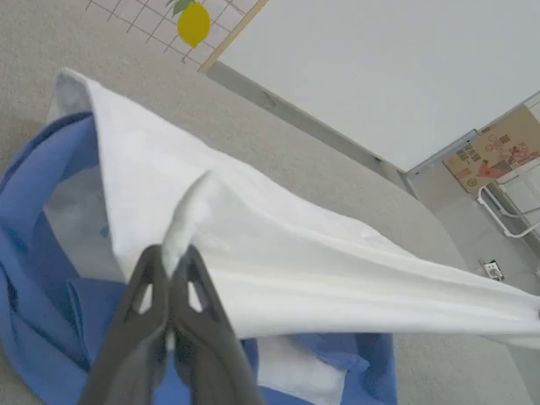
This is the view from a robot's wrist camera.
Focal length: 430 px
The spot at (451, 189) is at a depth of 2.48 metres.
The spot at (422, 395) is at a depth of 0.45 metres.
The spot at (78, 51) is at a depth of 0.33 metres.
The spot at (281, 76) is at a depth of 1.39 metres.
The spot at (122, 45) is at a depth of 0.39 metres.
